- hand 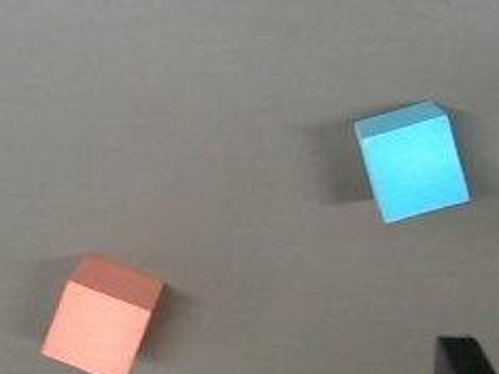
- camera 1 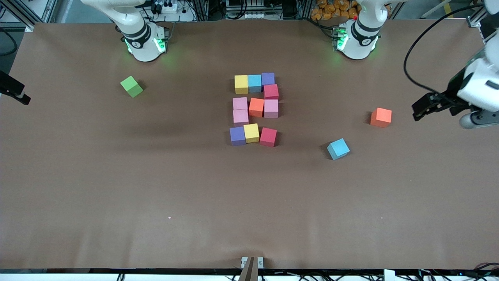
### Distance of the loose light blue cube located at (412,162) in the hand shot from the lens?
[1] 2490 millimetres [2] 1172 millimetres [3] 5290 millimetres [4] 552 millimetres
[4] 552 millimetres

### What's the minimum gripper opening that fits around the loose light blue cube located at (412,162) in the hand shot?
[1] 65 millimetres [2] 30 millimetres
[1] 65 millimetres

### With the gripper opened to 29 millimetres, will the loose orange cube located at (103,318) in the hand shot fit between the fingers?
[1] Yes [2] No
[2] No

